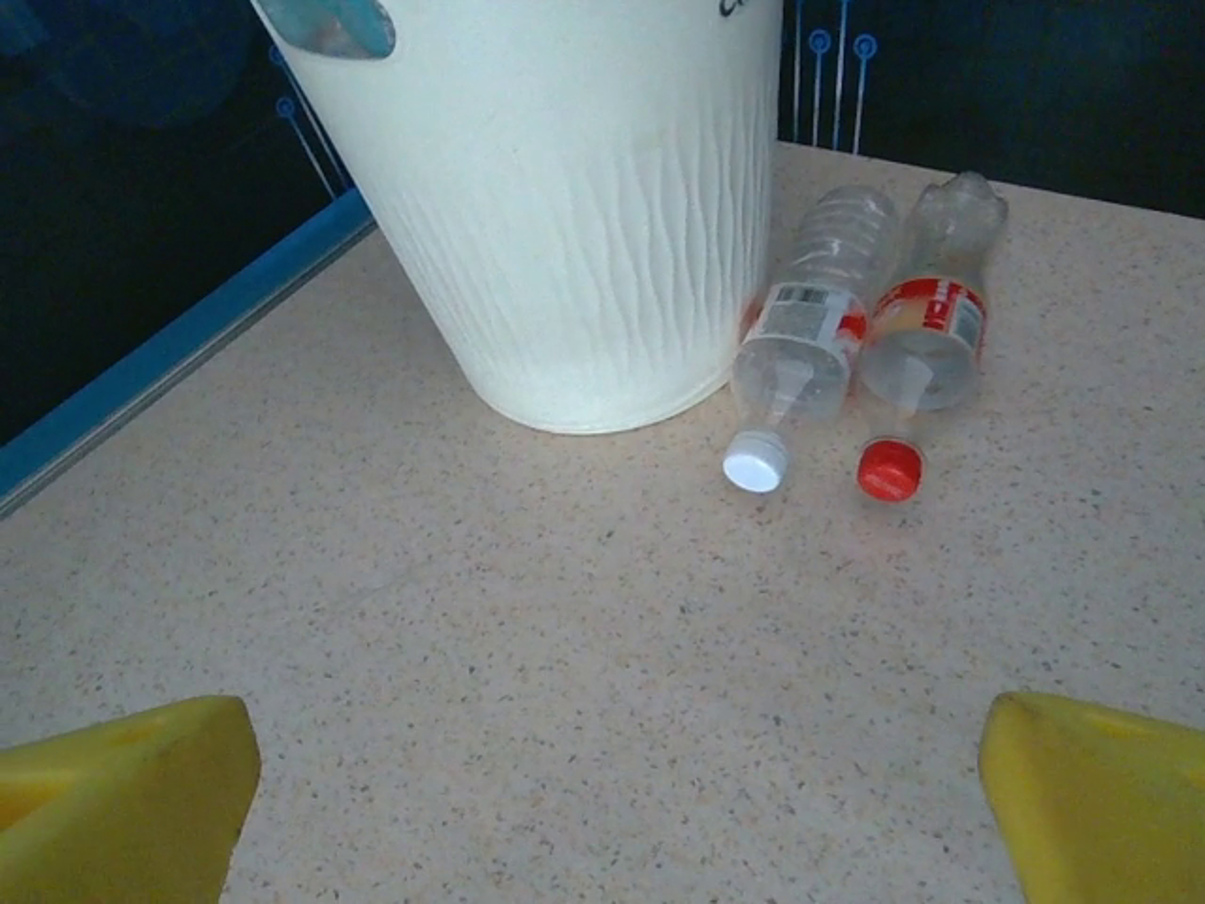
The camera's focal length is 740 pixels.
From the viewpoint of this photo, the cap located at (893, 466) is 36 centimetres away.
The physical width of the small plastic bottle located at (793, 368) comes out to 6 centimetres.
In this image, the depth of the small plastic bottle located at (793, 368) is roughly 40 centimetres.
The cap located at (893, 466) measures 3 centimetres across.
